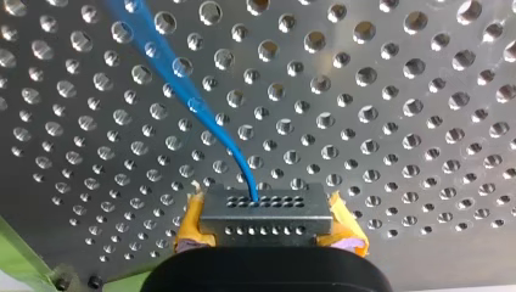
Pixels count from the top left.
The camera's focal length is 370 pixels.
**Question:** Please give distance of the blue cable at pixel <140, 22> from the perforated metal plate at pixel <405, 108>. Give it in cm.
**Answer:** That's roughly 12.6 cm.

